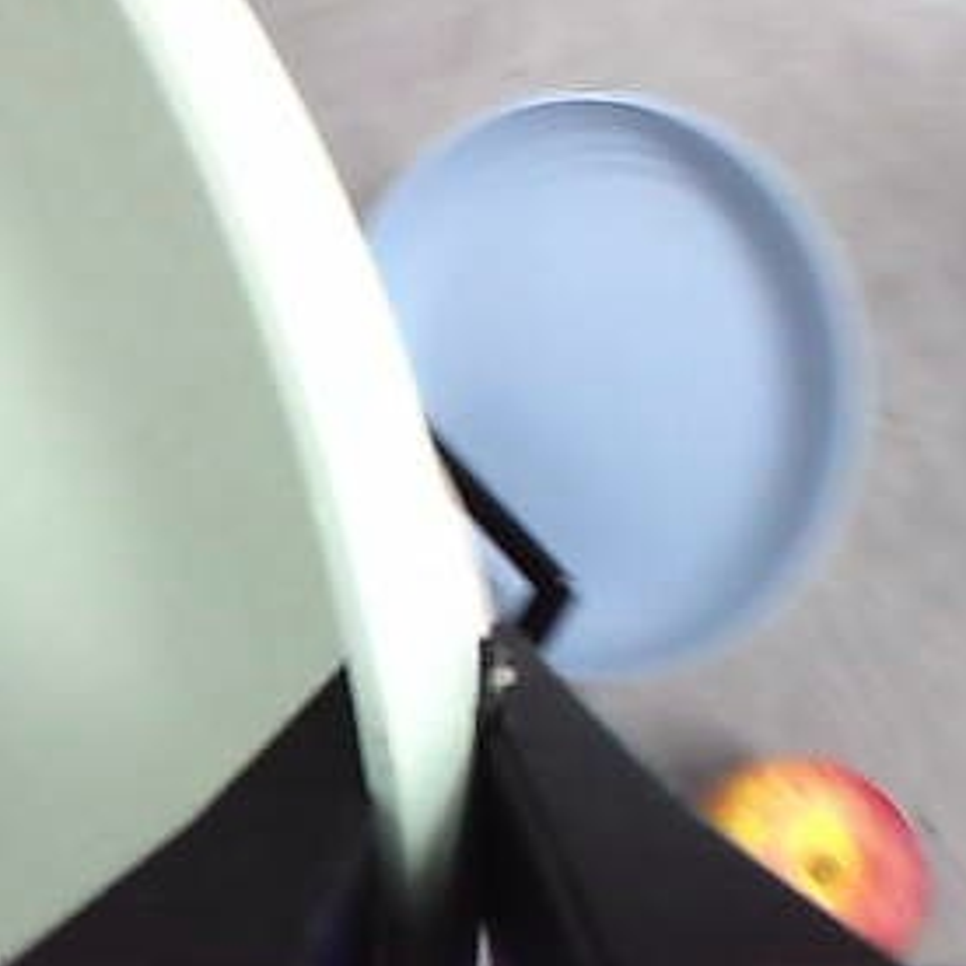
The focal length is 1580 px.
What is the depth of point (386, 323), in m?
0.11
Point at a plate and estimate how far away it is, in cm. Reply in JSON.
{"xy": [631, 313], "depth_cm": 55.9}
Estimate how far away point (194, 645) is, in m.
0.17
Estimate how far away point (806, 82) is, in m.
0.80
